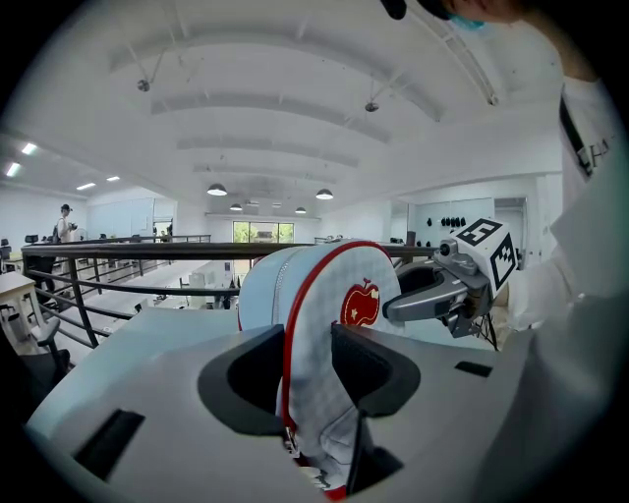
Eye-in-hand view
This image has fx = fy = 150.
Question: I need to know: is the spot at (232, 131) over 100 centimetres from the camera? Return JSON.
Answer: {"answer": true}

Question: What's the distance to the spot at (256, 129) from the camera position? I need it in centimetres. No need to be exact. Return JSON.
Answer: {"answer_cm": 311}

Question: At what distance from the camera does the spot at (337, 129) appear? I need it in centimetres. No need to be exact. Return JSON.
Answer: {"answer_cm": 314}

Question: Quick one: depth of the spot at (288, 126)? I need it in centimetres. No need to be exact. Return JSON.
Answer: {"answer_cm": 308}

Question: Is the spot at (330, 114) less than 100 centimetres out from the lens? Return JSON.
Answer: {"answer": false}

